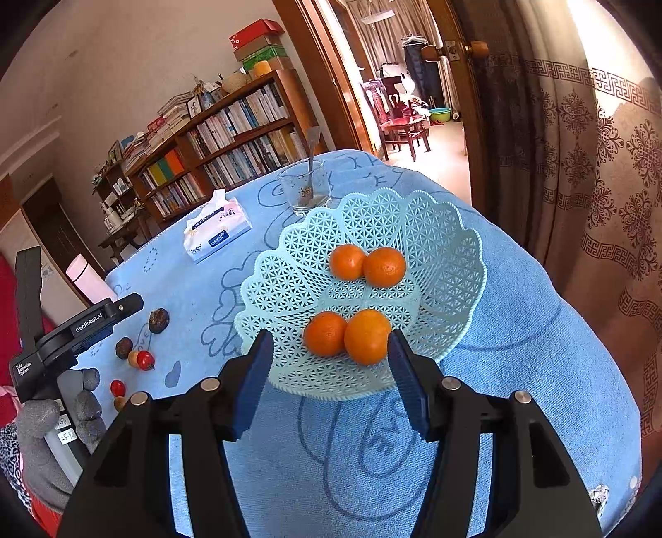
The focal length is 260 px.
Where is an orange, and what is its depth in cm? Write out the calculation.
Position in the image: (368, 327)
Edges: (361, 364), (372, 309)
Apparent size = √((372 − 361)² + (364 − 309)²) = 56 px
Physical size ≈ 4.2 cm
Distance from the camera = focal length × physical size ÷ apparent size = 260 × 4.2 ÷ 56 = 19.5 cm
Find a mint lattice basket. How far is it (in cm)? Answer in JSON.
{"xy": [290, 286], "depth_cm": 27.1}
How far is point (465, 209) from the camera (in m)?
0.248
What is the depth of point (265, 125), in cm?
116.4
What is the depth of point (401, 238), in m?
0.255
